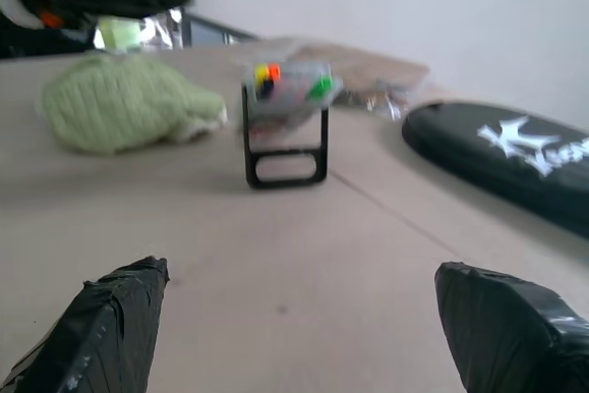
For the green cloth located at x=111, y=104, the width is 0.085 metres.
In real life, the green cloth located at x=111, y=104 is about 0.148 metres long.
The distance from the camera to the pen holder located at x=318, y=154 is 0.344 metres.
